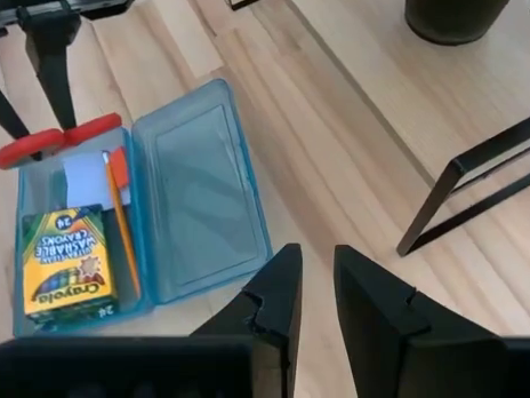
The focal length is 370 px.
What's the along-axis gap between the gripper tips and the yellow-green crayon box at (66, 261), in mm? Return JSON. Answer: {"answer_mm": 212}
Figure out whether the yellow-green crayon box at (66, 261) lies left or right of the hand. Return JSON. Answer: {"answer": "left"}
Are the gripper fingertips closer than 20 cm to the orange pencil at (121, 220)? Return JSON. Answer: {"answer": false}
